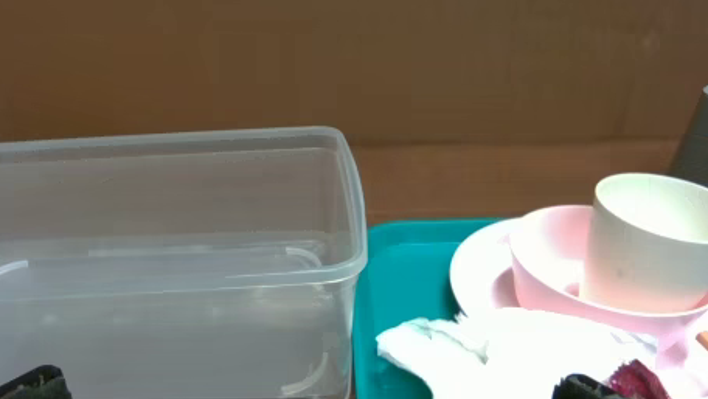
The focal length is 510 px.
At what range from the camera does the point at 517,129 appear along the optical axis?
0.620 m

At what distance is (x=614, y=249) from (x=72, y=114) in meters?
0.603

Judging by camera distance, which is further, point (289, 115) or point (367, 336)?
point (289, 115)

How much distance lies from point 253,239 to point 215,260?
0.036 metres

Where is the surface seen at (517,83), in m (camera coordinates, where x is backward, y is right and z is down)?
(-0.593, 0.184, -0.132)

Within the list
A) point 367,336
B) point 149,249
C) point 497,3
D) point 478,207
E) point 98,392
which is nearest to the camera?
point 98,392

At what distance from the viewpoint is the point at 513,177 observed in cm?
55.3

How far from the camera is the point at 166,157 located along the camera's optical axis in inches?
14.64

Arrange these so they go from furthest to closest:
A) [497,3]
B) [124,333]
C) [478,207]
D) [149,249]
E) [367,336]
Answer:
[497,3] → [478,207] → [149,249] → [367,336] → [124,333]

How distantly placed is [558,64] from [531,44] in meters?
0.040

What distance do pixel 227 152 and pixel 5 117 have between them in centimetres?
42.4

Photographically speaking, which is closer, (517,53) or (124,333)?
(124,333)

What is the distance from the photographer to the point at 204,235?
0.414 m

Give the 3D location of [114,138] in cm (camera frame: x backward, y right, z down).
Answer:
(-36.9, -18.2, -4.6)

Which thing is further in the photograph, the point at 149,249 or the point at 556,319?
the point at 149,249

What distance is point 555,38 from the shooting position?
1.866ft

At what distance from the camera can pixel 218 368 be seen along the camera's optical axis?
26.9 centimetres

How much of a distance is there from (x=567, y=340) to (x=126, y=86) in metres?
0.537

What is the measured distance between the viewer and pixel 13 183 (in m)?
0.368

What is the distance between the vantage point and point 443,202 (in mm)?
510

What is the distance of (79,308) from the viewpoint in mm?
236

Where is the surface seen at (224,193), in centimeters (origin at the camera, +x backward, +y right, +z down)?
(-39.2, -10.3, -0.5)

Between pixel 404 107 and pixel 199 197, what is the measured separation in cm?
29.9
